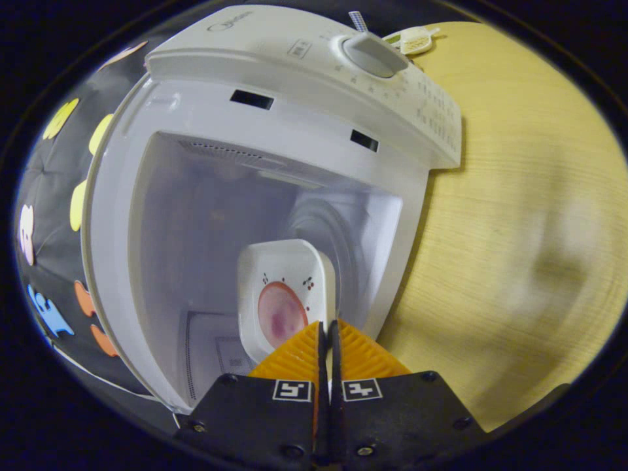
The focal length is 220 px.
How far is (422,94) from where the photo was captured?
99 mm

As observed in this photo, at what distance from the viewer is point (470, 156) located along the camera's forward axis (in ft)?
0.46

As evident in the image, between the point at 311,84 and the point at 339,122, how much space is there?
38mm

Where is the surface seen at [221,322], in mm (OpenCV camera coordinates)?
(-203, 213, 392)

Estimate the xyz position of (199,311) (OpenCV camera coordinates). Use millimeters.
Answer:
(-262, 192, 401)

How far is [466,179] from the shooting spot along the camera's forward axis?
14.6 centimetres

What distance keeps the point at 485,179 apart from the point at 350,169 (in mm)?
120

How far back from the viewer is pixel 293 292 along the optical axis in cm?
16.9

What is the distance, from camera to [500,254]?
0.373ft

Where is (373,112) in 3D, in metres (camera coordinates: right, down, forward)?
(0.033, -0.080, 0.098)

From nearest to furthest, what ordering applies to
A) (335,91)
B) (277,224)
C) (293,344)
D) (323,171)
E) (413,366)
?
(335,91), (293,344), (323,171), (413,366), (277,224)

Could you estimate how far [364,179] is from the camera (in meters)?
0.14

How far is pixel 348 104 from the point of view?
0.315 feet

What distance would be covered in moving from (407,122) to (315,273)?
13.1 cm

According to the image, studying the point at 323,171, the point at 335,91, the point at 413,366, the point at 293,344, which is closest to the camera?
the point at 335,91

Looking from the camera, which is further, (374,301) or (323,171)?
(374,301)

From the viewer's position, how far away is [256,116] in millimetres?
94

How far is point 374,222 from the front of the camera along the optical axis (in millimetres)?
183

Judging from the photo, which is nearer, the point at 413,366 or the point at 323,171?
the point at 323,171

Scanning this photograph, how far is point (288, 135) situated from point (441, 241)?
0.522ft

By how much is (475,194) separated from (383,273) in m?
0.11

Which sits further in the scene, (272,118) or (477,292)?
(477,292)

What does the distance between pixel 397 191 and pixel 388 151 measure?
3.6 cm
